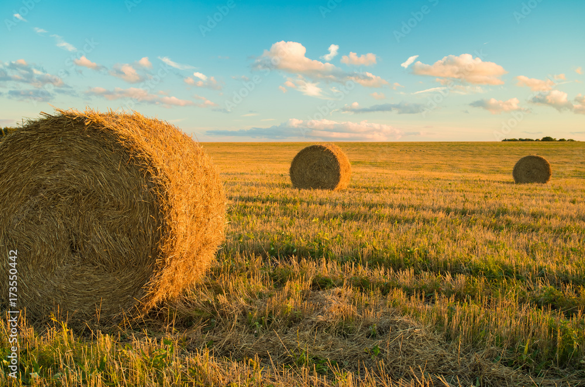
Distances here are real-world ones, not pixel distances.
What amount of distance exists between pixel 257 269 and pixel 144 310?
1.70m

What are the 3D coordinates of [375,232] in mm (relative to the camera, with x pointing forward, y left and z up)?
(7363, -1777, -823)

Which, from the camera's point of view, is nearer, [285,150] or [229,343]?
[229,343]

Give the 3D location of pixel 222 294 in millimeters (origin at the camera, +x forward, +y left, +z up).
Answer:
(4637, 938, -1358)

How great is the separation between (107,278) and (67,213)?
38.9 inches

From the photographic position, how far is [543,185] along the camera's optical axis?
2012cm

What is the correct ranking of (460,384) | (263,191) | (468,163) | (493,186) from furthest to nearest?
1. (468,163)
2. (493,186)
3. (263,191)
4. (460,384)

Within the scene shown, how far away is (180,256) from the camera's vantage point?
448cm

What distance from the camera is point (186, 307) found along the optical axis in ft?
14.6

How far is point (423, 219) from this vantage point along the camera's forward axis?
30.5 ft

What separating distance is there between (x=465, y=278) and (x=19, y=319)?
6.08 meters

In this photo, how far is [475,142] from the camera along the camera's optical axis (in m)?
74.6

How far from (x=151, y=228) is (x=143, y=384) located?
178 cm

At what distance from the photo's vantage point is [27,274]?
14.8ft

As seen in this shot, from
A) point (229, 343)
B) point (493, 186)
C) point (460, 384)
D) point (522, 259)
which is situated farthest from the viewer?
point (493, 186)

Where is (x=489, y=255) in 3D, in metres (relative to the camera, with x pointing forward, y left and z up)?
(5.89, -3.35, -1.06)

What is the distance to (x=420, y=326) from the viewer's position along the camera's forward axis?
3.75 meters

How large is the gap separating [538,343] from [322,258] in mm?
3235

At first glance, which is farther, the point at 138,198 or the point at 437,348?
the point at 138,198

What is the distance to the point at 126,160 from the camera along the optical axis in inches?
164

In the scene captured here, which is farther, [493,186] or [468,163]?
[468,163]

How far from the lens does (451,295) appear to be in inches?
185

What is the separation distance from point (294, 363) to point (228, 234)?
4.26 metres
